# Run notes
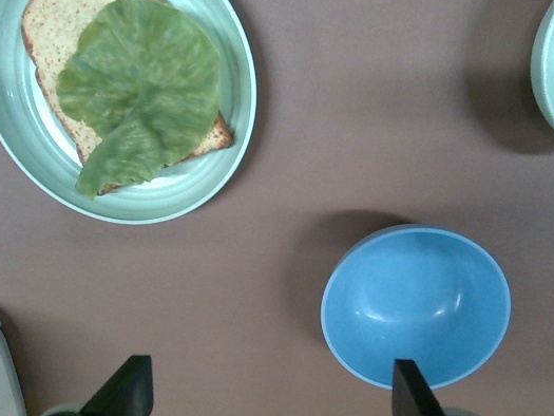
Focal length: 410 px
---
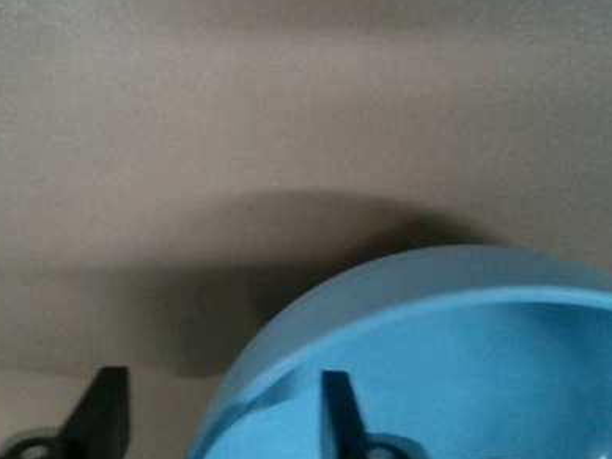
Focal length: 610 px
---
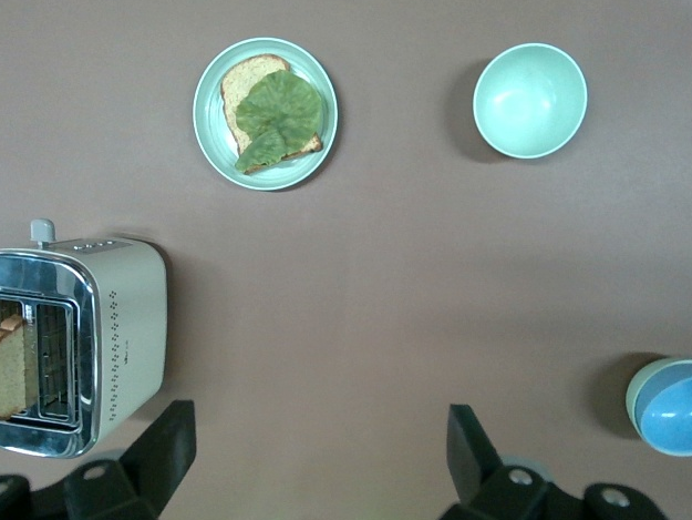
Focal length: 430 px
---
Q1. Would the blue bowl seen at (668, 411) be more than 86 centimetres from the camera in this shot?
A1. no

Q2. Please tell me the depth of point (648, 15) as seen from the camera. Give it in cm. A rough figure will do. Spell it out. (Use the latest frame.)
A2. fifty-four centimetres

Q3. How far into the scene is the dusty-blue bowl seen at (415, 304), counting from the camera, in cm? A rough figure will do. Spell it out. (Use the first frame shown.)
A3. thirty-three centimetres

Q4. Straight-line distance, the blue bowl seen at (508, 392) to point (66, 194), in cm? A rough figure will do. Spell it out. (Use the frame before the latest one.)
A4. fourteen centimetres

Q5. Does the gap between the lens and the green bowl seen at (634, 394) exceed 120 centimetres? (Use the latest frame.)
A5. no

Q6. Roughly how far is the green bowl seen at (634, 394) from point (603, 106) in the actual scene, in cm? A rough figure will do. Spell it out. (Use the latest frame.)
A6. thirty-nine centimetres

